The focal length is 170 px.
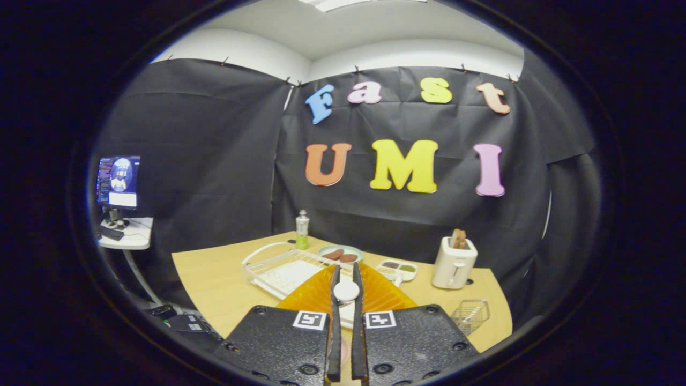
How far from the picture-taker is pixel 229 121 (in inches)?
29.20

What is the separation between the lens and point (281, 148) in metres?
1.121

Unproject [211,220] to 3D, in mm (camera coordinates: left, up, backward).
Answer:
(755, -148, -726)

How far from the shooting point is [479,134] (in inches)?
26.09

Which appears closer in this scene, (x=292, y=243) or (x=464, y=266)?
(x=464, y=266)

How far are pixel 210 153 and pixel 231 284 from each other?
77.0 cm

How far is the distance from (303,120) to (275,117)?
0.690 feet

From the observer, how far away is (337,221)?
3.295ft

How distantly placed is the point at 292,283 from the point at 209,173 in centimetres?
77.7

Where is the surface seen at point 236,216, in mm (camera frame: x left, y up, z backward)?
(674, -135, -877)

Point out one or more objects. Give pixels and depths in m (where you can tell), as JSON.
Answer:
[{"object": "wooden table", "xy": [214, 279], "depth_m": 0.350}, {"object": "clear wire basket", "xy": [471, 315]}, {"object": "white wire dish rack", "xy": [278, 271]}, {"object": "ribbed orange translucent plate", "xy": [375, 294]}]

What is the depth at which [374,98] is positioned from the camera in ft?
2.934

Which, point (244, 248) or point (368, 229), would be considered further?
point (368, 229)

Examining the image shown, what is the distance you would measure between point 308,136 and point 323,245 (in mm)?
819

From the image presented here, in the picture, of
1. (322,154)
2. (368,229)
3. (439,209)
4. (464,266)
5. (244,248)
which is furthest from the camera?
(322,154)

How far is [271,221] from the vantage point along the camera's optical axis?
1.162 meters

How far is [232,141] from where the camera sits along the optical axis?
0.795m

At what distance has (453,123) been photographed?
72.9 cm
